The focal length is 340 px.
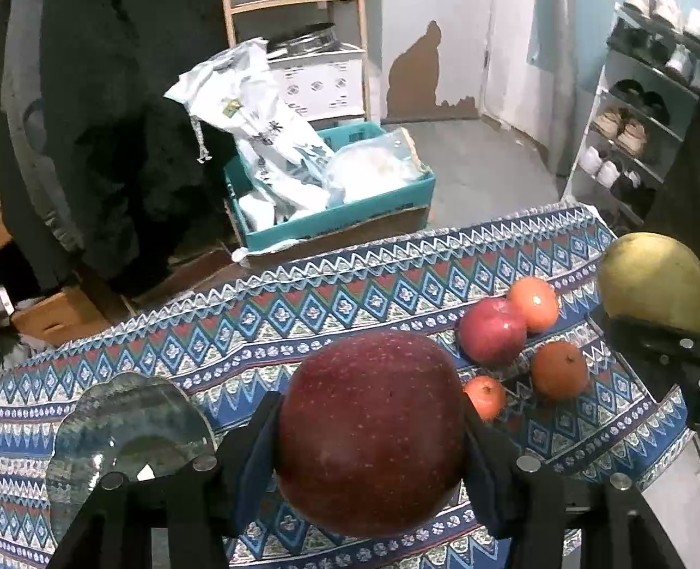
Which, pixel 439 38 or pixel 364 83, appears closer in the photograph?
pixel 364 83

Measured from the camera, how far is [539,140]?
57.08 inches

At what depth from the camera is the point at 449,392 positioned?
9.4cm

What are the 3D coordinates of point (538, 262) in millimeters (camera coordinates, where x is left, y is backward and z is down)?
(-263, -416, -35)

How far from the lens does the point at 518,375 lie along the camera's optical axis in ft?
1.05

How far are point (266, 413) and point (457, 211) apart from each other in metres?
1.12

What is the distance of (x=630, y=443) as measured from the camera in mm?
227

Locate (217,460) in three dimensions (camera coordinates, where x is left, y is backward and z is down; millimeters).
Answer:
(35, -72, 44)

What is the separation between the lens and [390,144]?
21.20 inches

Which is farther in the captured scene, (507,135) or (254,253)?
(507,135)

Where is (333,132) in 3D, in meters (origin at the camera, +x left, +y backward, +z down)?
(0.039, -0.702, -0.344)

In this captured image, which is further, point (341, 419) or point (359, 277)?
point (359, 277)

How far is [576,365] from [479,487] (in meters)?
0.27

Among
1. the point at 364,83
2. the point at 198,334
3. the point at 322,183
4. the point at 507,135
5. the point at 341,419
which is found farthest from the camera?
the point at 507,135

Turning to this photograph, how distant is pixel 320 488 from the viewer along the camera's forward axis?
0.08m

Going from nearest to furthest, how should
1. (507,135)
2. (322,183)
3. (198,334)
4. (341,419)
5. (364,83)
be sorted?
1. (341,419)
2. (198,334)
3. (322,183)
4. (364,83)
5. (507,135)

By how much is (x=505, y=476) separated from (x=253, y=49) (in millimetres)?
670

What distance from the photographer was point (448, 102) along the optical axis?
5.260 ft

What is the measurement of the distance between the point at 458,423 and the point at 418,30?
175.0 cm

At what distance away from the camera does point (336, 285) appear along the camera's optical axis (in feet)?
1.26

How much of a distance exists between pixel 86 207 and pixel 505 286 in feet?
2.12

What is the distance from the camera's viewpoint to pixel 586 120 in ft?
3.38

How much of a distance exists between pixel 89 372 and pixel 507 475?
45.7 centimetres
